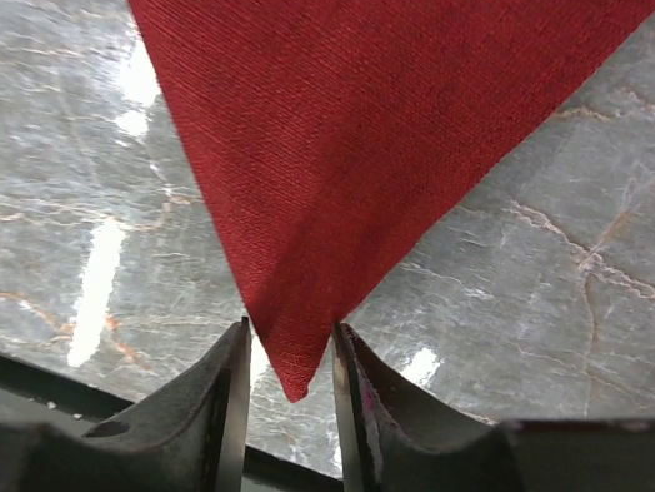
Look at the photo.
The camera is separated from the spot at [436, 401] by 0.088 m.
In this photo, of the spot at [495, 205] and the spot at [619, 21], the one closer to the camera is the spot at [619, 21].
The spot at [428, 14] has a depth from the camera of 0.109 m.
